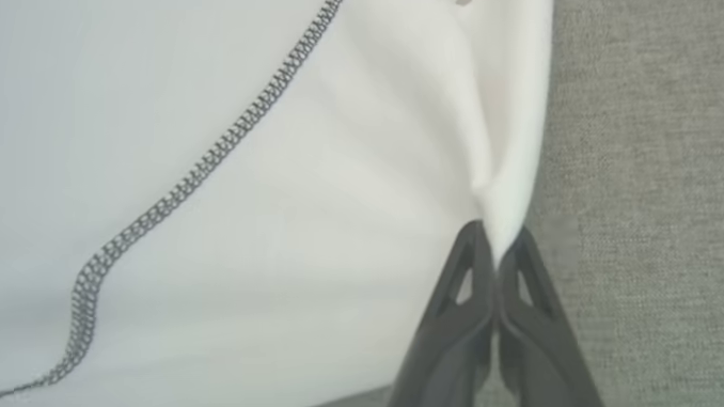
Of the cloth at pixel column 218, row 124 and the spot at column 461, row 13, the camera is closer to the spot at column 461, row 13.
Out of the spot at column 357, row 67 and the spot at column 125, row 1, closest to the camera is the spot at column 357, row 67.
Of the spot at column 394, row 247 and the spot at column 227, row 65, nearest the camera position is the spot at column 394, row 247.
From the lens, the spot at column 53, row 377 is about 0.196 metres away.
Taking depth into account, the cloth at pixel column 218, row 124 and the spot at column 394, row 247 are 0.083 metres apart.
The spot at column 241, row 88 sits 0.202 metres from the camera.
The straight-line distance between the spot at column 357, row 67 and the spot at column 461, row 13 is 0.040 metres.
